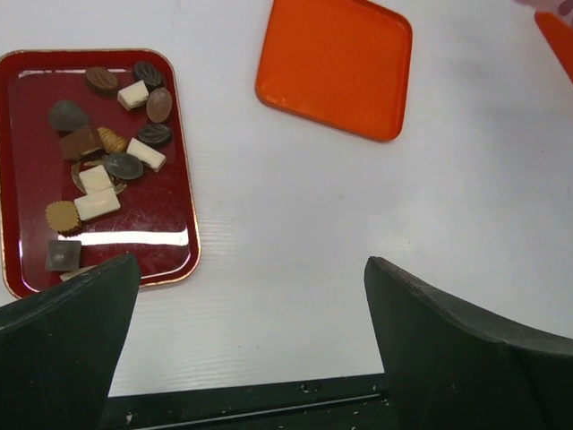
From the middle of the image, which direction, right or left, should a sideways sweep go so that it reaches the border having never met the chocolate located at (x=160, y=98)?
right
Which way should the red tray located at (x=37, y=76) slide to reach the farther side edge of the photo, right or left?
right
